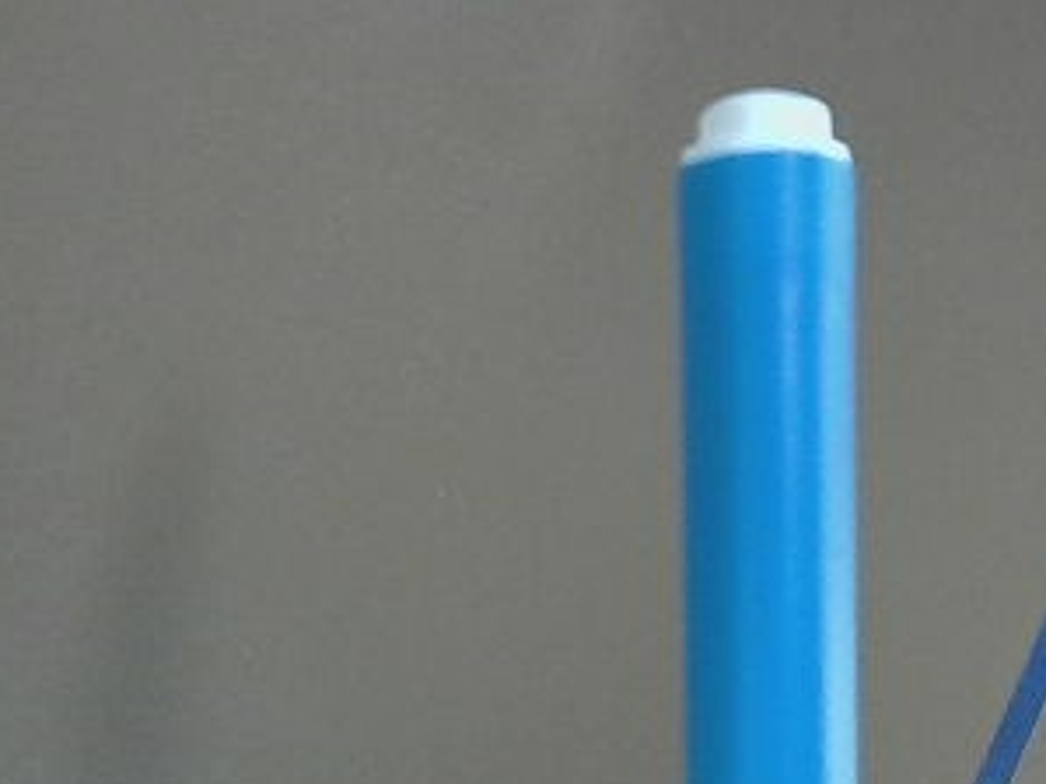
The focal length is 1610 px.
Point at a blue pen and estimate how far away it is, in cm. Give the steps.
Position in the image: (764, 194)
Endpoints: (689, 686), (854, 685)
Apparent size = sqrt((854 - 689)^2 + (686 - 685)^2) = 165 px
Physical size: about 1.3 cm
Distance from the camera = focal length * physical size / apparent size = 1610 * 1.3 / 165 = 12.7 cm
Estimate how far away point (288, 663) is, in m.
0.352
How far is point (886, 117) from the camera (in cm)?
36.6
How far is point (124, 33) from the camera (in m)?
0.314
